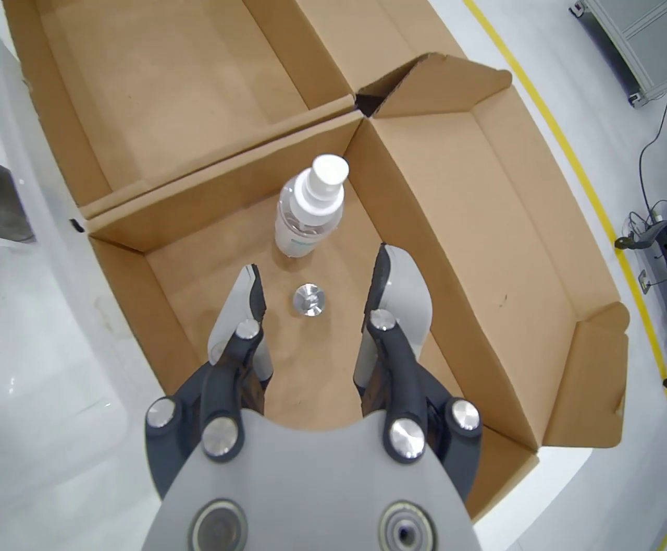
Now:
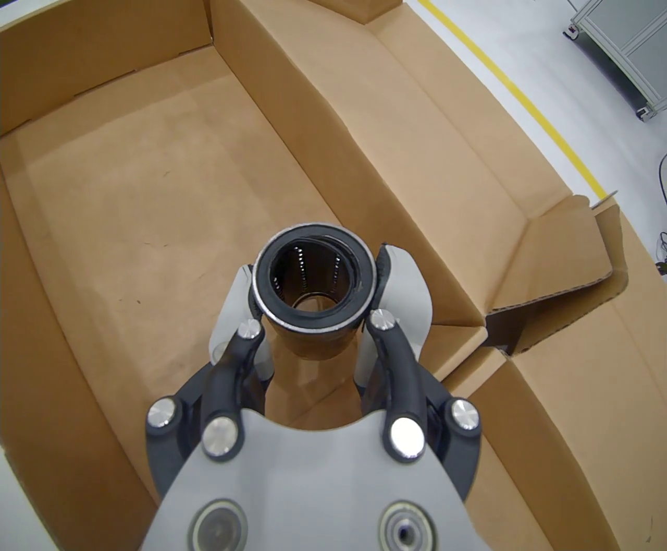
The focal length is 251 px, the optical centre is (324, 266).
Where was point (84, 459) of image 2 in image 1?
[81, 161]
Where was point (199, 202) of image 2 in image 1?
[176, 38]
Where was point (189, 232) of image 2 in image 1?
[167, 56]
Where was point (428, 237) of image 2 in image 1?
[322, 42]
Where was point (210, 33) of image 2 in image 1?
out of view
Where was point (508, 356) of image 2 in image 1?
[367, 118]
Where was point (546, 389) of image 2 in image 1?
[396, 149]
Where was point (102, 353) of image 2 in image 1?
[99, 124]
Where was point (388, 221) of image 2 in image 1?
[303, 42]
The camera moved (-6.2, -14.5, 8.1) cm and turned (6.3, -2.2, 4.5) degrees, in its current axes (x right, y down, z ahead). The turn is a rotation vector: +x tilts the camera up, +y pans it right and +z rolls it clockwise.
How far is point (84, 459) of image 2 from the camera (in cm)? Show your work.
Match in image 1: (81, 161)
Lens distortion: too large to triangulate
Depth by eye: about 11.6 cm
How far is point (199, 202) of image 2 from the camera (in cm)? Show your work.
Match in image 1: (176, 38)
Lens distortion: too large to triangulate
Depth by eye: about 18.7 cm
